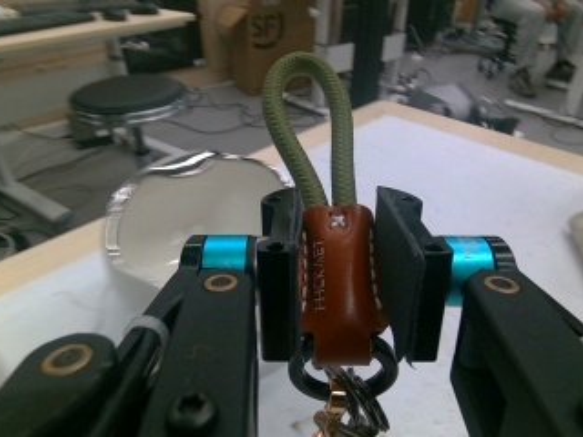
| distance from pixel (6, 142) to the brown leather key fob at (336, 274) | 239.4 cm |
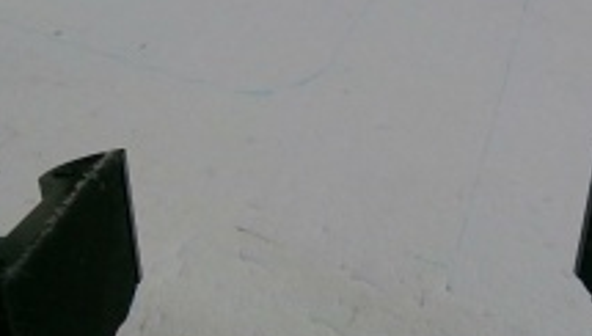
| distance from pixel (64, 188) to pixel (480, 257) | 13.2 cm |
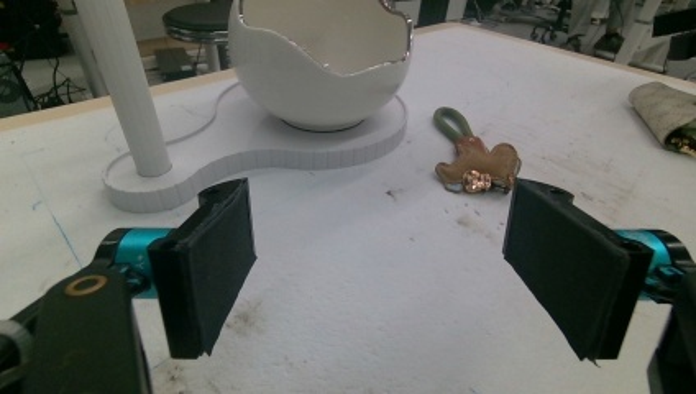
| distance from the flat white stand at (248, 156) to the upright post at (127, 84) | 8.4 cm |
